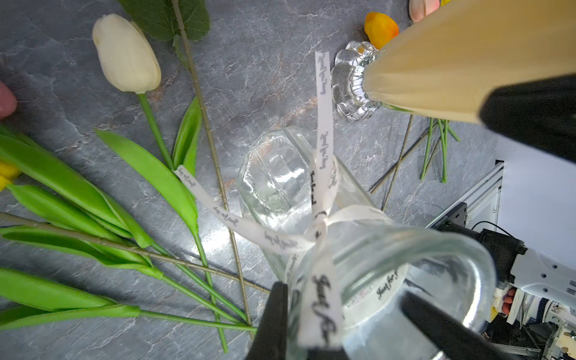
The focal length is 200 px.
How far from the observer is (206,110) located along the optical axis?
0.194 meters

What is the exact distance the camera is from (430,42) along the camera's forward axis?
15.2 centimetres

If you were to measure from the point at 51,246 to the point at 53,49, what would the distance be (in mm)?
136

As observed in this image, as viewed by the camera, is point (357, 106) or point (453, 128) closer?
point (357, 106)

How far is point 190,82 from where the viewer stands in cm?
18.4

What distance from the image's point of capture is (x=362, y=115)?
0.283 metres

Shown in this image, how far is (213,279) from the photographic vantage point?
0.232m

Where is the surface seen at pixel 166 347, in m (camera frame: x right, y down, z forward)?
(-0.136, 0.175, 0.223)

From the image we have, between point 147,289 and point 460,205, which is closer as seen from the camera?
point 147,289

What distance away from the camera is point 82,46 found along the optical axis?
0.487ft

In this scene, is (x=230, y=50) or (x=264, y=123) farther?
(x=264, y=123)

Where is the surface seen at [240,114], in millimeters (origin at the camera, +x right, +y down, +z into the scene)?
(-51, -61, 210)

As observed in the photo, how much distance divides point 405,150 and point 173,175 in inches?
13.60

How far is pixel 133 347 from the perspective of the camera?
0.679ft

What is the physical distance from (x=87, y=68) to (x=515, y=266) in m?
0.574

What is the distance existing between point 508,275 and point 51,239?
0.563 metres

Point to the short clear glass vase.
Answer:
[274, 174]

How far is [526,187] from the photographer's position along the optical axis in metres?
0.550

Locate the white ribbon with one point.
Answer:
(323, 93)
